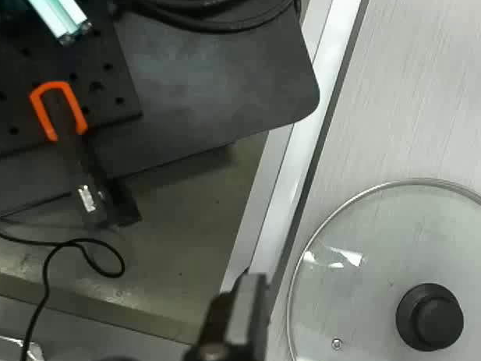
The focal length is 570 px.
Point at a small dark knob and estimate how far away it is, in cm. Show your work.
Location: (428, 313)
Opposite edges: (415, 286), (440, 348)
Apparent size = √((440 - 415)² + (348 - 286)²) = 67 px
Actual size ≈ 5.8 cm
Depth = focal length · actual size / apparent size = 570 · 5.8 / 67 = 49.3 cm
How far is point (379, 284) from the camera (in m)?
0.54
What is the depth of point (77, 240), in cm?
137.2
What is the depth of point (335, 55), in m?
0.51
